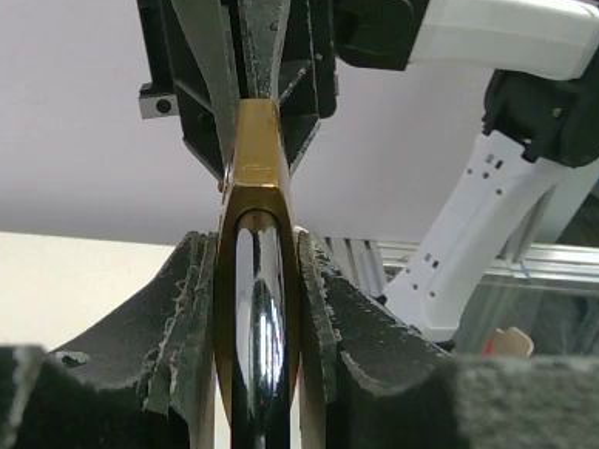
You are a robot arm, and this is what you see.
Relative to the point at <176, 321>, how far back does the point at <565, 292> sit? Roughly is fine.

84cm

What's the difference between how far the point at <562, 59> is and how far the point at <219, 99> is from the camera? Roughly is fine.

25cm

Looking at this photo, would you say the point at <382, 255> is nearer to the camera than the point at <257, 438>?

no

